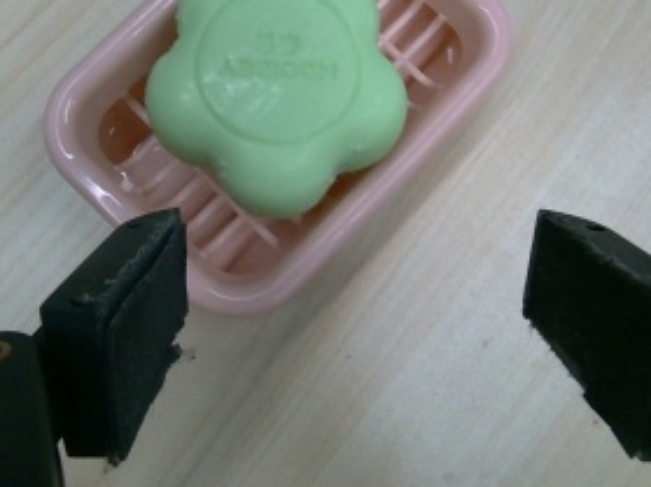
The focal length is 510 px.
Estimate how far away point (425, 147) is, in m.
0.139
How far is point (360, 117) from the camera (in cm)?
11.9
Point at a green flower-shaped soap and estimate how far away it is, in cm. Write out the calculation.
Position in the image: (276, 94)
Endpoints: (148, 89), (404, 89)
Span in pixels = 404 - 148 = 256 px
Actual span ≈ 6.2 cm
Depth = focal length · actual span / span in pixels = 510 · 6.2 / 256 = 12.4 cm
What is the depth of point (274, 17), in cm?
12.0
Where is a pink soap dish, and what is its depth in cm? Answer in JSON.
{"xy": [449, 64], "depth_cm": 15.8}
